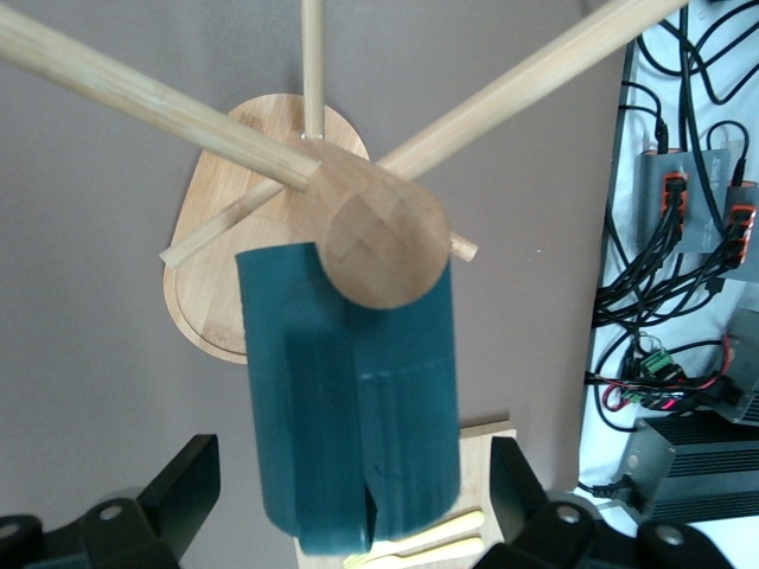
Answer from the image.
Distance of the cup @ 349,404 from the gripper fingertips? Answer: Approximately 5.2 cm
